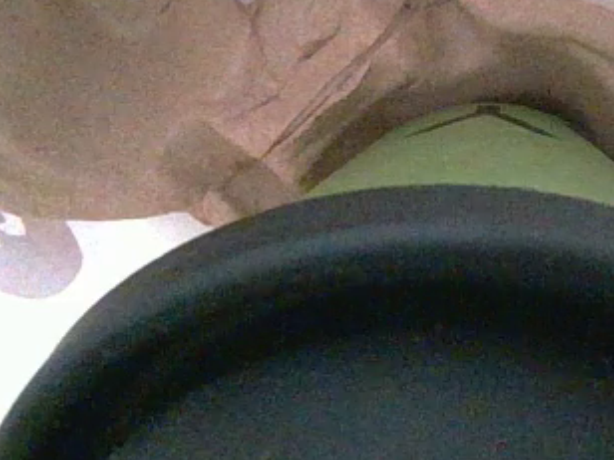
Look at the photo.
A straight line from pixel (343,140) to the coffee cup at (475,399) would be 4.0 in long.
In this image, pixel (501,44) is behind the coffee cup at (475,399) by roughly 3.3 in.
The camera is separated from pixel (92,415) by 2.7 in.
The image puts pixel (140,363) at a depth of 2.6 in.
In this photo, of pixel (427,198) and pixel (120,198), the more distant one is pixel (120,198).
